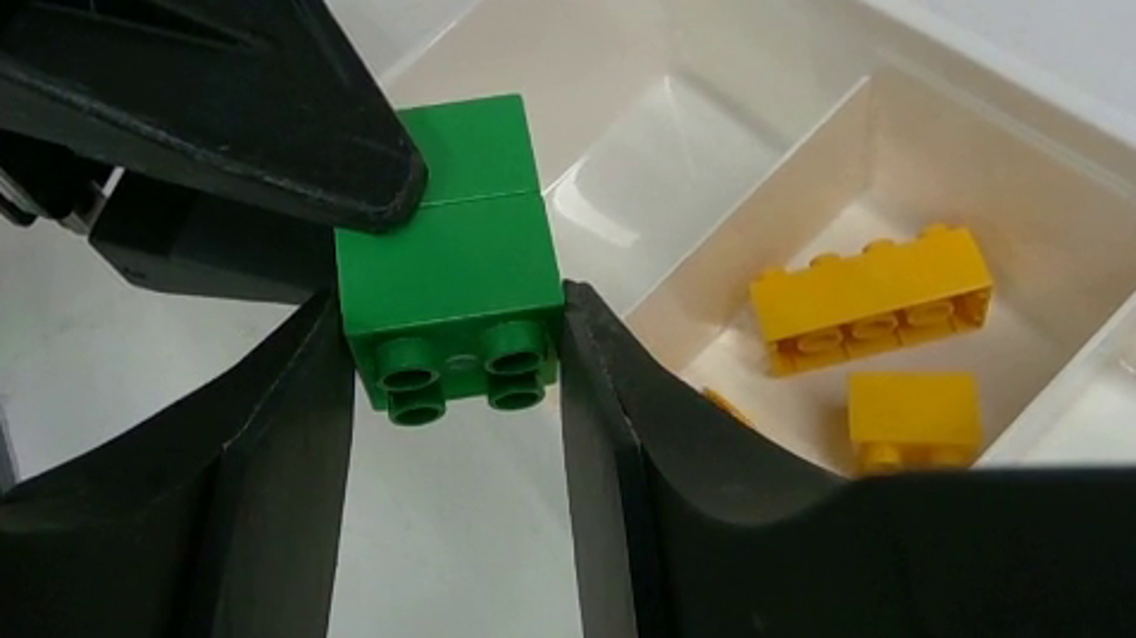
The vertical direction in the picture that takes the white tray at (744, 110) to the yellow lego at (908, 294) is down.
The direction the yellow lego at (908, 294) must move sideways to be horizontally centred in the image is left.
